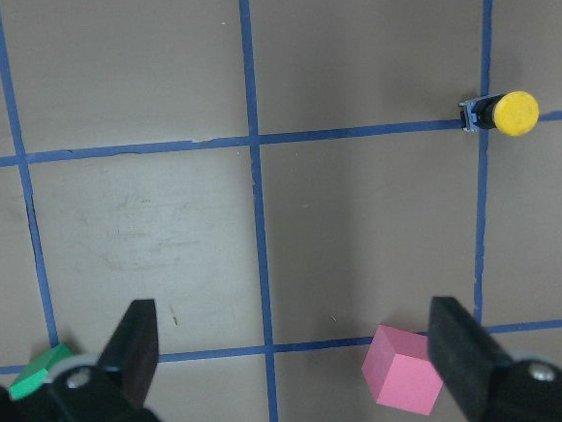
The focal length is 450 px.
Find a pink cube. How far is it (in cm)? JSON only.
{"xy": [403, 380], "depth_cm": 46.2}
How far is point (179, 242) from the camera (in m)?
0.489
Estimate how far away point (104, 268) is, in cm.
49.3
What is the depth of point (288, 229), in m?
0.490
